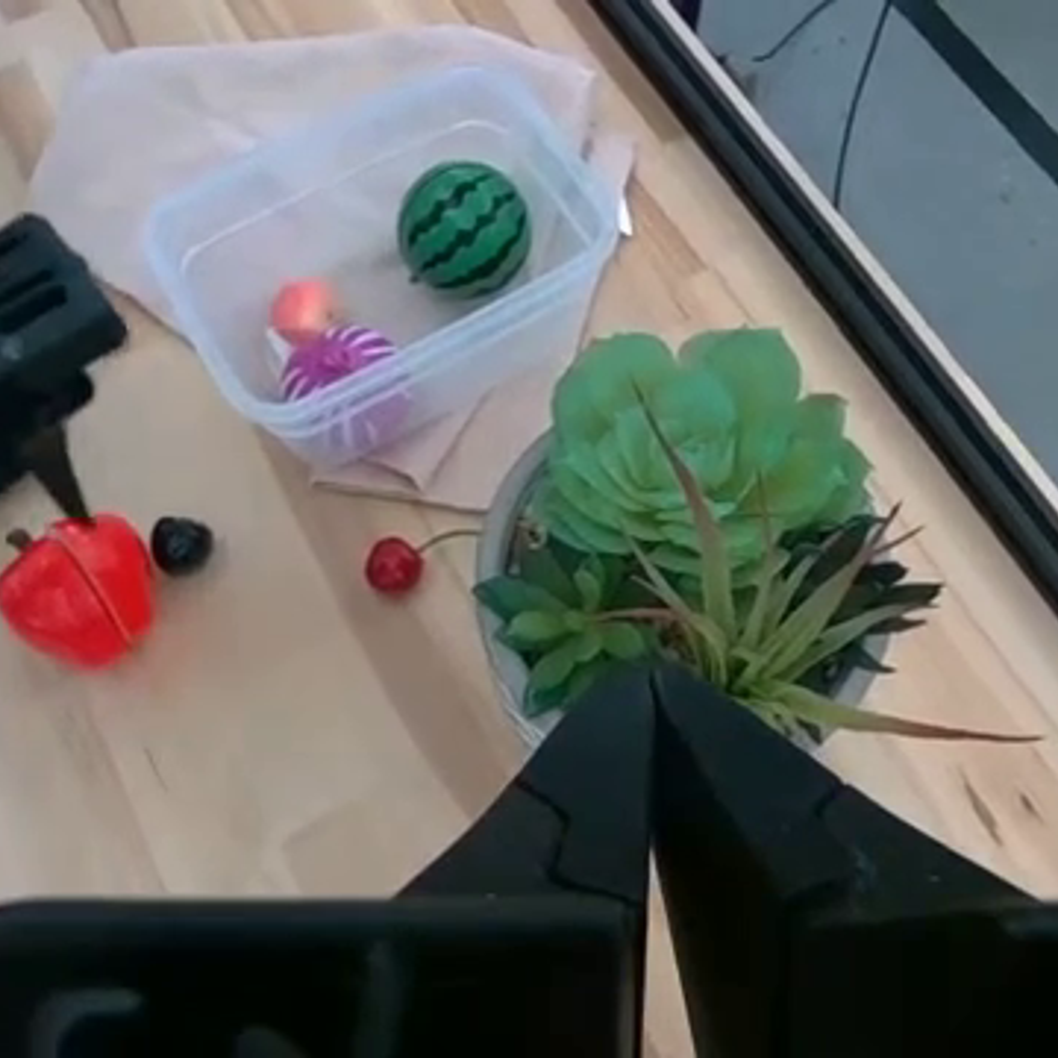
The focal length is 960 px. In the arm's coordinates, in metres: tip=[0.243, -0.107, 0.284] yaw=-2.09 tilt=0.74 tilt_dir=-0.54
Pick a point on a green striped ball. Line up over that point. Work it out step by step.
Green striped ball: pixel (462, 224)
Spot straight below the gripper: (583, 862)
Error right in the picture ≈ -0.052 m
Error up in the picture ≈ 0.257 m
Picture right, in the arm's axes = (cos(yaw), sin(yaw)) = (cos(-2.09), sin(-2.09)) = (-0.496, -0.868)
Picture up, in the arm's axes = (-sin(yaw), cos(yaw)) = (0.868, -0.496)
Move = error right · picture right + error up · picture up = -0.052 · (-0.496, -0.868) + 0.257 · (0.868, -0.496) = (0.249, -0.082) m
New position = tip + move = (0.243, -0.107) + (0.249, -0.082) = (0.492, -0.189) m
Distance to move = √(0.249² + (-0.082)²) = 0.262 m
Lined up before the move (within 0.02 m)? 0.262 ≥ 0.02, so no
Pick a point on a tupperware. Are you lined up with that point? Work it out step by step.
Tupperware: pixel (383, 248)
Spot straight below the gripper: (583, 862)
Error right in the picture ≈ -0.097 m
Error up in the picture ≈ 0.284 m
Picture right, in the arm's axes = (cos(yaw), sin(yaw)) = (cos(-2.09), sin(-2.09)) = (-0.496, -0.868)
Picture up, in the arm's axes = (-sin(yaw), cos(yaw)) = (0.868, -0.496)
Move = error right · picture right + error up · picture up = -0.097 · (-0.496, -0.868) + 0.284 · (0.868, -0.496) = (0.295, -0.057) m
New position = tip + move = (0.243, -0.107) + (0.295, -0.057) = (0.538, -0.164) m
Distance to move = √(0.295² + (-0.057)²) = 0.300 m
Lined up (within 0.02 m)? 0.300 ≥ 0.02, so no
